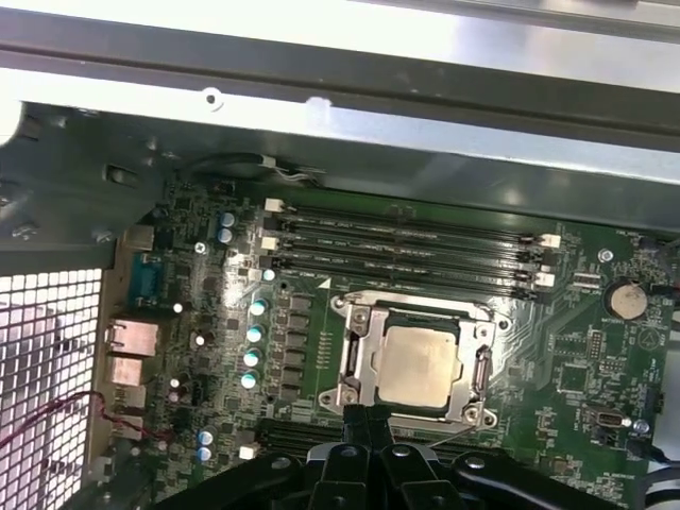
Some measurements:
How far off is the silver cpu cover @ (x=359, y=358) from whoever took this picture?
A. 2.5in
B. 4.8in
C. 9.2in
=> C
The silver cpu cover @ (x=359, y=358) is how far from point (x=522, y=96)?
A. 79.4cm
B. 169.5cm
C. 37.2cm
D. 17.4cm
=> D
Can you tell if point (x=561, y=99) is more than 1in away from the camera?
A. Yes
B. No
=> A
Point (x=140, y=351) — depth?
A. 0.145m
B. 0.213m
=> B
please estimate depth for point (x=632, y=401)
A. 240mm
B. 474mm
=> A
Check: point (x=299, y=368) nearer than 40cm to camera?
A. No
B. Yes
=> B
